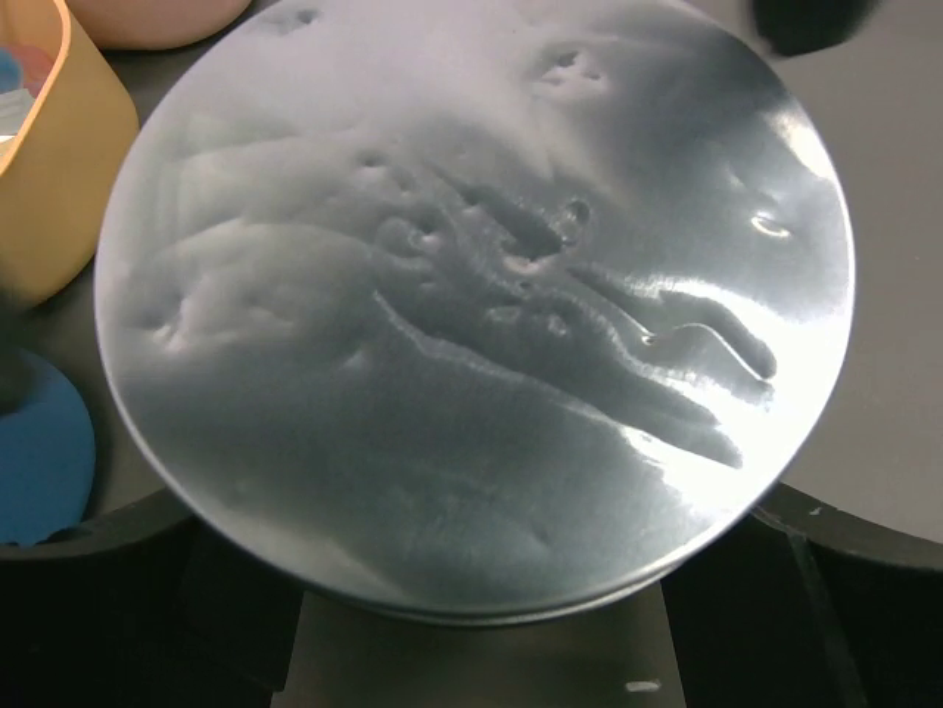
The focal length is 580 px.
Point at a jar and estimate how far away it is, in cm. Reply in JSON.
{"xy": [472, 310], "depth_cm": 6.3}
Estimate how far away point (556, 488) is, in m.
0.06
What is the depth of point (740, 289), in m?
0.06
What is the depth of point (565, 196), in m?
0.07
